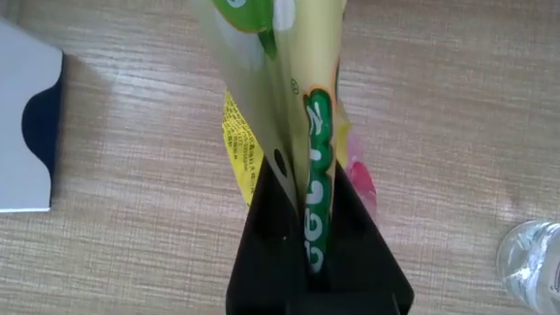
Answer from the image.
Which is nearer to the camera, would you say: the surface at (37, 42) or the surface at (549, 26)? Use a full sentence. -> In the depth comparison of the surface at (37, 42) and the surface at (549, 26), the closer one is the surface at (37, 42).
what depth is the bottle at (540, 266) at
A rough figure will do. Use a full sentence. -> The photo places the bottle at (540, 266) at a depth of 186 millimetres.
Relative to the camera, is the surface at (10, 104) farther off than the surface at (23, 1)? (yes/no) -> No.
The surface at (540, 32) vs the surface at (539, 281): is the first one farther from the camera? (yes/no) -> Yes.
Kindly provide the distance between the bottle at (540, 266) and the surface at (213, 308). A rough figure will do. Use a full sentence. -> Going straight from the bottle at (540, 266) to the surface at (213, 308) covers 198 millimetres.
Estimate the true distance between the surface at (549, 26) and the surface at (540, 32). A rough figure will do. Use a full sentence. -> A straight line from the surface at (549, 26) to the surface at (540, 32) would be 7 millimetres long.
